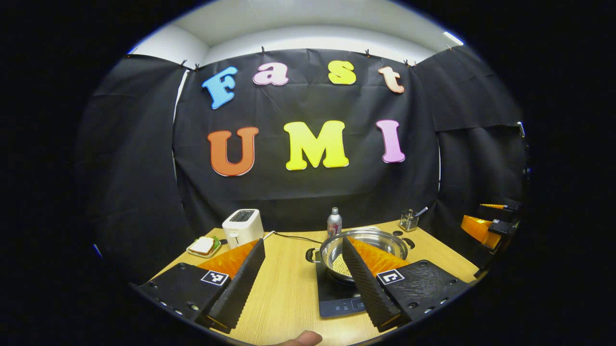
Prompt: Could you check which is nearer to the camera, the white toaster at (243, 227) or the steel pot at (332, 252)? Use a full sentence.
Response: In the depth comparison of the white toaster at (243, 227) and the steel pot at (332, 252), the closer one is the steel pot.

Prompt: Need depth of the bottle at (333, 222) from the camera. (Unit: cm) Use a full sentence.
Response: In this image, the depth of the bottle at (333, 222) is roughly 58.2 centimeters.

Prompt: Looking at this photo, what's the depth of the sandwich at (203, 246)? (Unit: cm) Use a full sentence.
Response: Looking through the camera, the sandwich at (203, 246) is about 48.3 centimeters away.

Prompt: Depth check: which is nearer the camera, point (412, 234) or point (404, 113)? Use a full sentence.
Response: Comparing point (412, 234) with point (404, 113), the nearer to the camera is point (412, 234).

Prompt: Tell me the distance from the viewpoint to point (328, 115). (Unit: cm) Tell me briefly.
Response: Point (328, 115) sits 86.6 centimeters from the camera.

